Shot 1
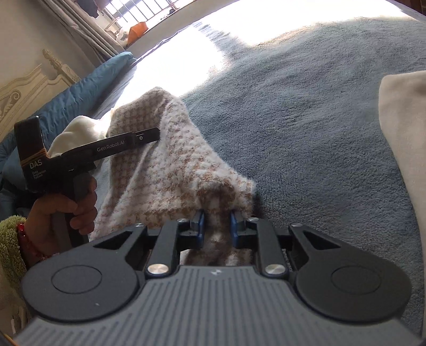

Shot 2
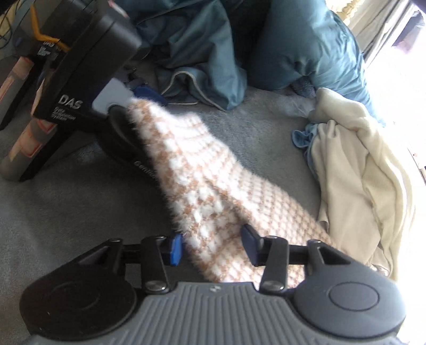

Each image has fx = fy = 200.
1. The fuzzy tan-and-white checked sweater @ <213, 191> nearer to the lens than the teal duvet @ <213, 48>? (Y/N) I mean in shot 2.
Y
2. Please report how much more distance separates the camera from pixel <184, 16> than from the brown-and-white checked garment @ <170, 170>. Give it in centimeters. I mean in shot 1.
Close to 134.7 centimetres.
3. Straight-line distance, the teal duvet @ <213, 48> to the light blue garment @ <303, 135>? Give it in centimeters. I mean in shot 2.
Looks like 21.9 centimetres.
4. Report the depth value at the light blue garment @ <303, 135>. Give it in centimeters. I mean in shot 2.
Depth: 33.3 centimetres.
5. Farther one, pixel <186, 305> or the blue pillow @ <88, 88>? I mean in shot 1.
That's the blue pillow @ <88, 88>.
